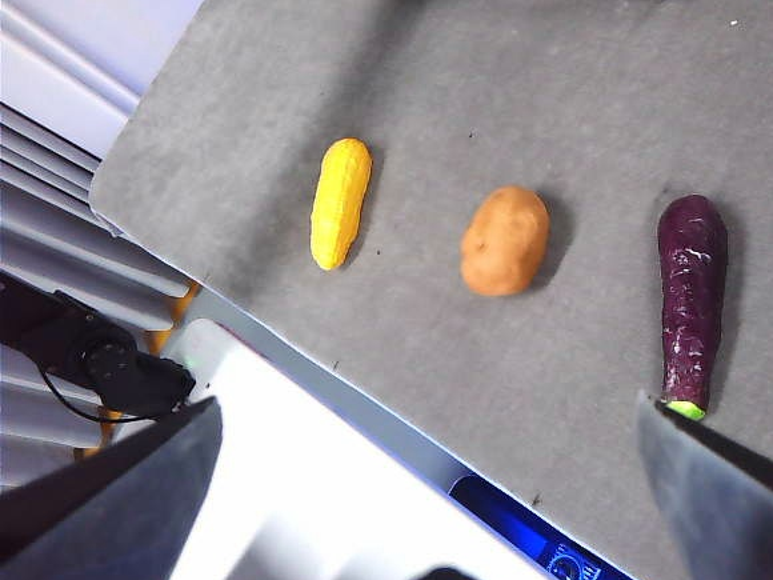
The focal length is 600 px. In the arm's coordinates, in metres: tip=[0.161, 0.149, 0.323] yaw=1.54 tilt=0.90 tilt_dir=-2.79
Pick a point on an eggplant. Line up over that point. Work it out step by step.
Eggplant: pixel (693, 298)
Going straight down, the gripper lands at: (635, 529)
Offset right in the image ≈ 0.060 m
Offset up in the image ≈ 0.135 m
Image right, in the arm's axes = (cos(yaw), sin(yaw)) = (cos(1.54), sin(1.54)) = (0.031, 1.000)
Image up, in the arm's axes = (-sin(yaw), cos(yaw)) = (-1.000, 0.031)
Move = offset right · image right + offset up · image up = 0.060 · (0.031, 1.000) + 0.135 · (-1.000, 0.031) = (-0.133, 0.064) m
Goal = tip + move = (0.161, 0.149) + (-0.133, 0.064) = (0.028, 0.213) m
Length of the move = √((-0.133)² + 0.064²) = 0.148 m
Lined up to begin with (within 0.02 m)? 0.148 ≥ 0.02, so no
